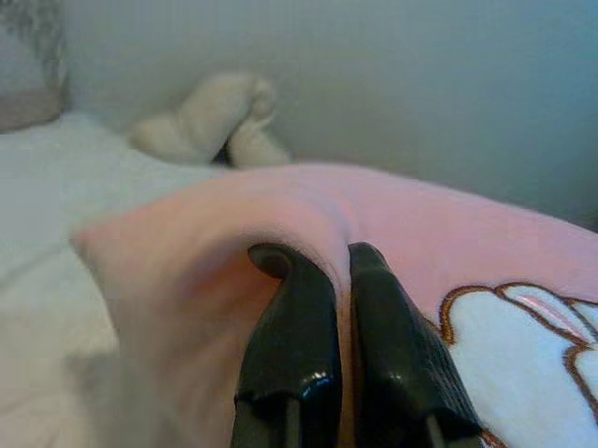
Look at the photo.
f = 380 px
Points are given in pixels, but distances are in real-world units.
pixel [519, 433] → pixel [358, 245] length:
5.3 cm
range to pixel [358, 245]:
8.8 cm
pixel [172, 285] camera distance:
10.6 cm
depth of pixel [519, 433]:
8.2 cm
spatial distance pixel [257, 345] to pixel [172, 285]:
5.0 cm
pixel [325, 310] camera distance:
6.7 cm
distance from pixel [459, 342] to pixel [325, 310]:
5.3 cm
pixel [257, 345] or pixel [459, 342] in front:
pixel [257, 345]
